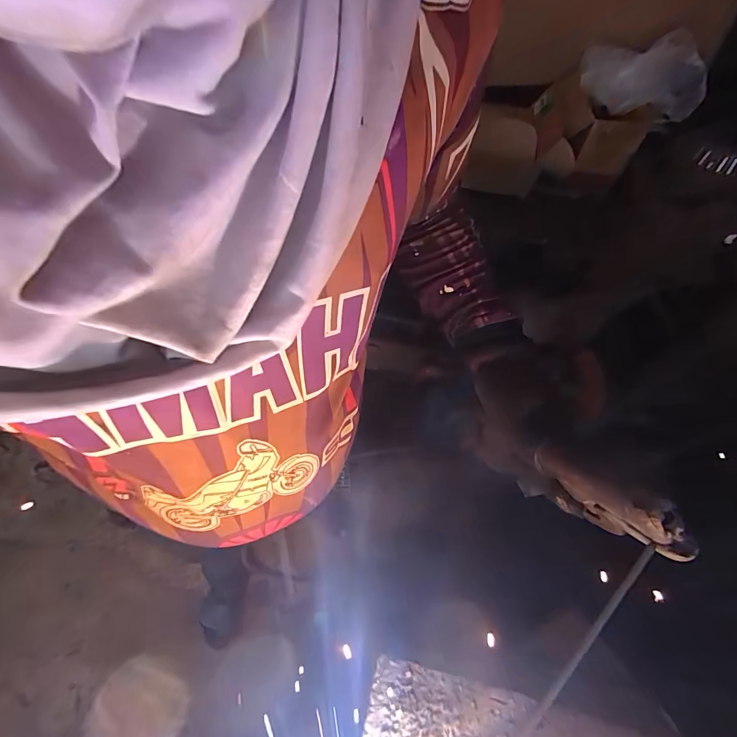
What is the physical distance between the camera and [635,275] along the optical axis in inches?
30.03

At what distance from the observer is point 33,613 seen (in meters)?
0.997

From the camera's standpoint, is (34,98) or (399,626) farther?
(399,626)

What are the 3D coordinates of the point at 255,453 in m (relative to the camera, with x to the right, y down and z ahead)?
(-0.079, 0.059, 0.264)

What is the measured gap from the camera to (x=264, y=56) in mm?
141

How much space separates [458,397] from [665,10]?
0.904 meters

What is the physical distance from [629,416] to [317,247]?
0.898m

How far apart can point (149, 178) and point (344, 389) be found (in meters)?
0.191

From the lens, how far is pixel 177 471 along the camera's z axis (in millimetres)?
250

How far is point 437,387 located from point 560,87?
776 millimetres

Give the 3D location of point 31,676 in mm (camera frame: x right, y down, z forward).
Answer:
(-818, 748, 922)

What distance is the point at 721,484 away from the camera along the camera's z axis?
0.660 m

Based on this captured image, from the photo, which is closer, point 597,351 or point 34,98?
point 34,98

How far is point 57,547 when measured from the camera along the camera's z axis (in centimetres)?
109.1

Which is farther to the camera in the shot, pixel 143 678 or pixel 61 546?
pixel 61 546

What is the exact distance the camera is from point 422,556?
107.9cm

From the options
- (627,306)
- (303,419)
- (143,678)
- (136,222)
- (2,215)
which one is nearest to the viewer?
(2,215)

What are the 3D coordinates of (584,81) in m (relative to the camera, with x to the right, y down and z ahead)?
(0.432, -0.572, 0.758)

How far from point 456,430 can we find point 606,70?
2.953 feet

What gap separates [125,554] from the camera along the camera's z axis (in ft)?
3.679

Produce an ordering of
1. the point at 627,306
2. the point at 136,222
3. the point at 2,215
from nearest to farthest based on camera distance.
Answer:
the point at 2,215 → the point at 136,222 → the point at 627,306

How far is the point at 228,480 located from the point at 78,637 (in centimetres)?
116.0

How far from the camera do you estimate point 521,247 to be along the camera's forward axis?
1.078 m
